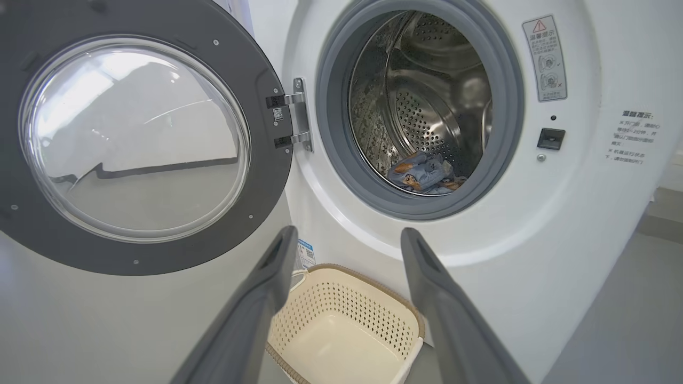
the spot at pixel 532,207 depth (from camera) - 31 cm
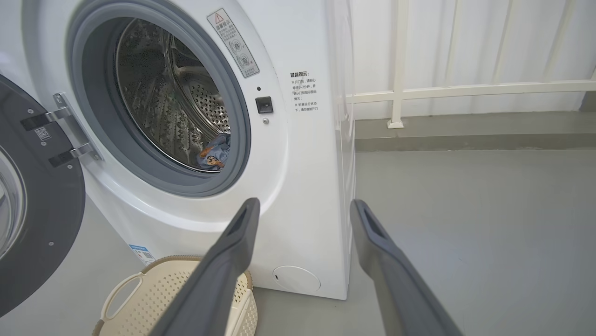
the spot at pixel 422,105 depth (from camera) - 102 cm
